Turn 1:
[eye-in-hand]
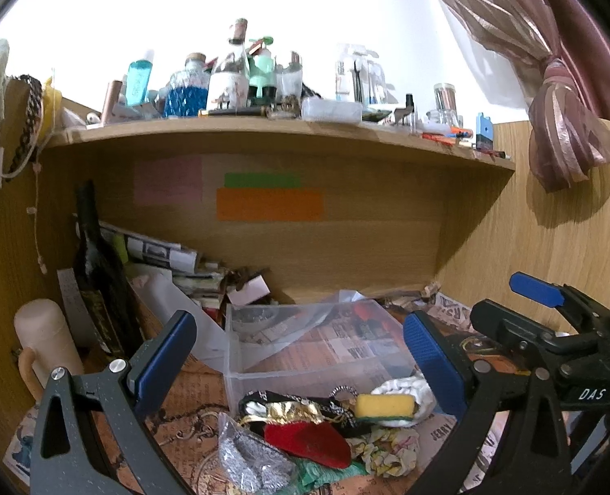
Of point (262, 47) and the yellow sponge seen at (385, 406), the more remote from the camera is point (262, 47).
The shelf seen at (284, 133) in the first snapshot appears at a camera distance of 250 mm.
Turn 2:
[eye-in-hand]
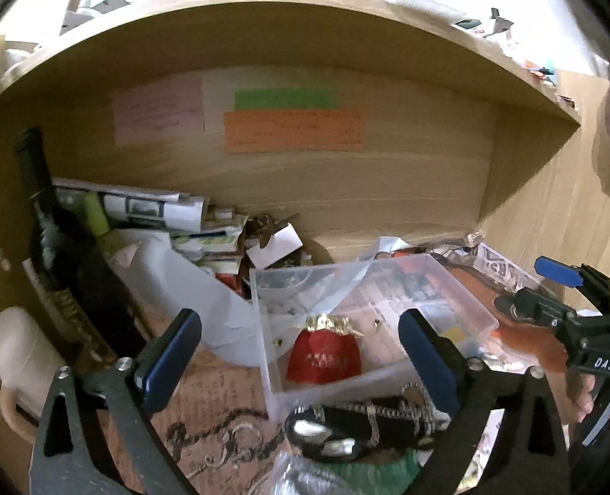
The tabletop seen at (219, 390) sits 228 mm from the camera.
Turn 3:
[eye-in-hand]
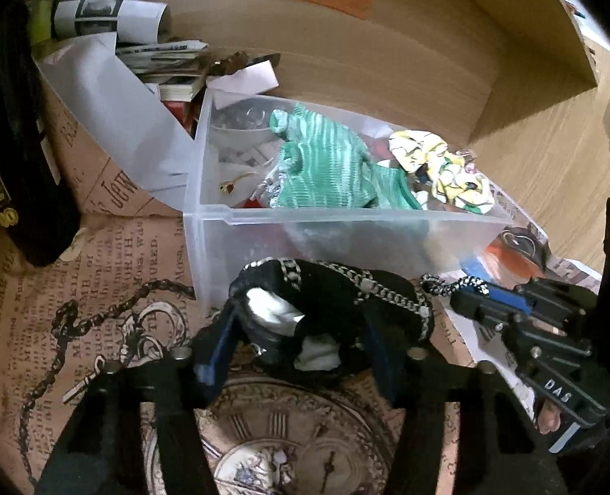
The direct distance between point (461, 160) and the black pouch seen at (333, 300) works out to 151 mm.
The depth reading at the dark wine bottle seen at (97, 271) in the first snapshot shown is 223 mm.
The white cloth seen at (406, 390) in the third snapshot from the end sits 246 mm from the camera.
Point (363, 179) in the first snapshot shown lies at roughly 501 mm from the camera.
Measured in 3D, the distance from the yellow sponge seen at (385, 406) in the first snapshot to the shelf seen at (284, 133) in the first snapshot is 309 mm.
